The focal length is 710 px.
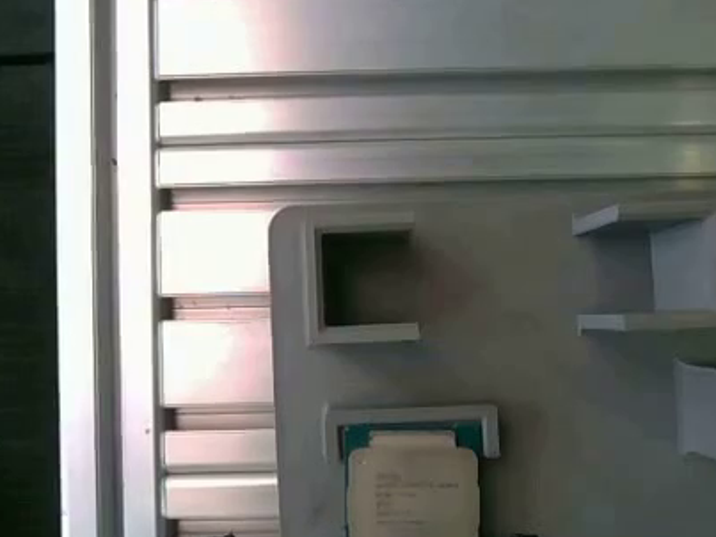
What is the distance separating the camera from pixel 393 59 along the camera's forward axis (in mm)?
260

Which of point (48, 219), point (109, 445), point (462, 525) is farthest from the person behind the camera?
point (48, 219)

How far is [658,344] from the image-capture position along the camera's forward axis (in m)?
0.25

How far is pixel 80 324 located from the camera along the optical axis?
0.25m

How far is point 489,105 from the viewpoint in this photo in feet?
0.86

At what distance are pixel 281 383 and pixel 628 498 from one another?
5.04 inches

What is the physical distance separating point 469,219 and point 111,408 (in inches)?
5.78

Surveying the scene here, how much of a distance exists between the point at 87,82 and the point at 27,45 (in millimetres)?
1008

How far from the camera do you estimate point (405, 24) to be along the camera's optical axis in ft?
0.86

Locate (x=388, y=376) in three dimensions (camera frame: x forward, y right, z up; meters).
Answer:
(0.248, 0.010, -0.038)

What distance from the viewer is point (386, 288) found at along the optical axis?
0.820 ft

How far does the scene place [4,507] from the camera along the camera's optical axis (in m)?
1.06

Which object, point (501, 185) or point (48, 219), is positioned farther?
point (48, 219)

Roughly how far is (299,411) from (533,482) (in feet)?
0.28

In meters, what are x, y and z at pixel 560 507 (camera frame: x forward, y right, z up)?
(0.247, 0.071, -0.084)

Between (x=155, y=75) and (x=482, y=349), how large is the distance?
15.5 cm

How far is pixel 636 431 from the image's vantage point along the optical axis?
25.0 centimetres

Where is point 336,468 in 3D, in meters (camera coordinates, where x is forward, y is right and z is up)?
(0.242, -0.007, -0.069)

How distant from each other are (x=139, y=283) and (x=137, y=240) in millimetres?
16

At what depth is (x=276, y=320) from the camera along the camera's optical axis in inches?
9.77

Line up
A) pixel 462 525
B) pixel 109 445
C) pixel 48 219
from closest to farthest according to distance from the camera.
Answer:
pixel 462 525 → pixel 109 445 → pixel 48 219
